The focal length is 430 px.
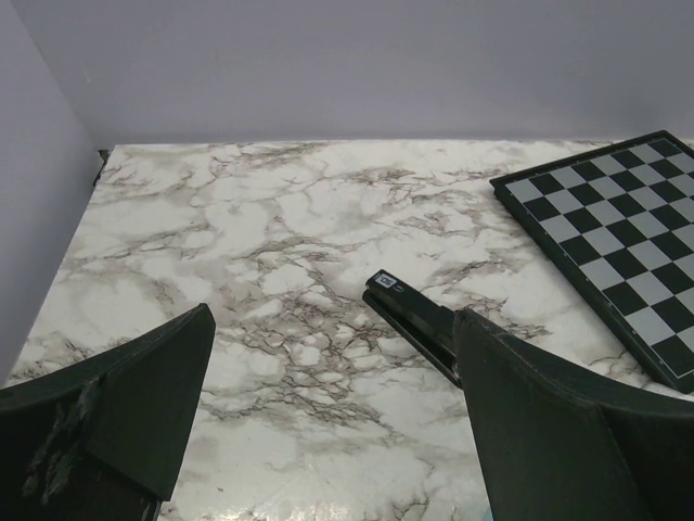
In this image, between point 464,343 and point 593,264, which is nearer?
point 464,343

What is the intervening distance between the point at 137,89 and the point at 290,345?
41.9 cm

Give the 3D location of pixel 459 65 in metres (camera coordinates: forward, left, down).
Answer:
(0.564, -0.146, -0.267)

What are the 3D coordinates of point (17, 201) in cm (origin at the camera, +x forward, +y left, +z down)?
(47.5, 37.5, -7.3)

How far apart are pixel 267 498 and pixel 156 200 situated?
0.395 metres

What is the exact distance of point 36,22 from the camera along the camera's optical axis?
0.503m

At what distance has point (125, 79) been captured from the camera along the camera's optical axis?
1.846ft

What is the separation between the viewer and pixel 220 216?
54.1 centimetres

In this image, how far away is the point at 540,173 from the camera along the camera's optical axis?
0.570m

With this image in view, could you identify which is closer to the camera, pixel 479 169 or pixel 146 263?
pixel 146 263

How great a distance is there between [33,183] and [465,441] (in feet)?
1.838

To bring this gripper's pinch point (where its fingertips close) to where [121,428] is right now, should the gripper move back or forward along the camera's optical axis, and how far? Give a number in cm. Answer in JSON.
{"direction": "back", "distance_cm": 5.9}

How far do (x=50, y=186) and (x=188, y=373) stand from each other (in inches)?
21.28

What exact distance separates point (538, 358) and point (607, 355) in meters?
0.410

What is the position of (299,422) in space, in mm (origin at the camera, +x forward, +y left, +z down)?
(389, 46, 144)

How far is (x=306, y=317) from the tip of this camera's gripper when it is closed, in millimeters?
311

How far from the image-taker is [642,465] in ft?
0.183

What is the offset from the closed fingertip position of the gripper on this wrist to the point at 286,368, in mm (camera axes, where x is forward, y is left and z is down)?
(271, 56, 83)

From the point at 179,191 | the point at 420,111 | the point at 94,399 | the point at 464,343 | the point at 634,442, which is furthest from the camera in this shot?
the point at 420,111

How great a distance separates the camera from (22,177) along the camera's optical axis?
0.485m

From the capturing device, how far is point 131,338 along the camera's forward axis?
1.434 ft

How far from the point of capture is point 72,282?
47.7 centimetres

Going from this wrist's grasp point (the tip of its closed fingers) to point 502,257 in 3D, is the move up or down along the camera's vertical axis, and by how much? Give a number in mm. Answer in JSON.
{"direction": "up", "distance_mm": 28}

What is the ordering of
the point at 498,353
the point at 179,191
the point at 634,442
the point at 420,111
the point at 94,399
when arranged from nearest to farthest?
the point at 634,442, the point at 94,399, the point at 498,353, the point at 179,191, the point at 420,111

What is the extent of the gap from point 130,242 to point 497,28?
526 millimetres

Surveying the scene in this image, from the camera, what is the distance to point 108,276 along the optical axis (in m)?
0.483

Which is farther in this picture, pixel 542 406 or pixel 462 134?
pixel 462 134
